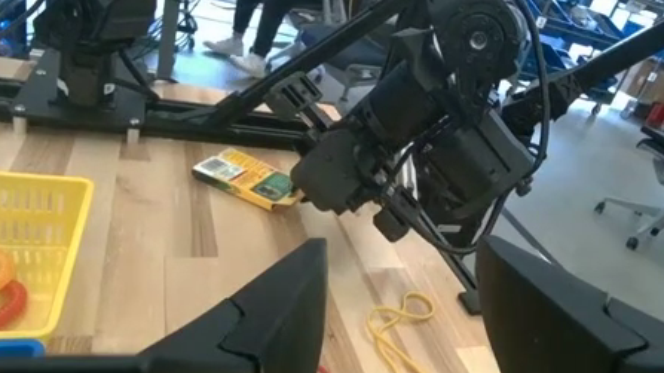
<question>fingertips to the yellow basket at x=15, y=213, forward component along the approach axis only?
[A] 22 centimetres
[B] 14 centimetres
[C] 34 centimetres
[D] 9 centimetres</question>
<answer>[A]</answer>
